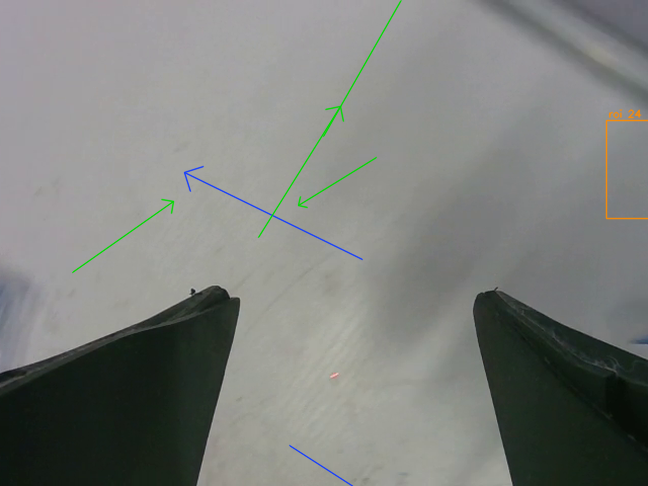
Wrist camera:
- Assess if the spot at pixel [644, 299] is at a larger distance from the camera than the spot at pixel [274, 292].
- No
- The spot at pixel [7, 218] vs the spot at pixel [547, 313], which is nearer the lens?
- The spot at pixel [547, 313]
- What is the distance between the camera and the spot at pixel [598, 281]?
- About 21.6 centimetres
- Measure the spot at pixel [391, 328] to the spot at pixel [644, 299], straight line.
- About 13.3 centimetres
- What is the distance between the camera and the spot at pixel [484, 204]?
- About 23.8 centimetres
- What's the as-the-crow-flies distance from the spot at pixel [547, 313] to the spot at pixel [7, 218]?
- About 38.2 centimetres
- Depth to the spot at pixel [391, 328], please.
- About 25.0 centimetres
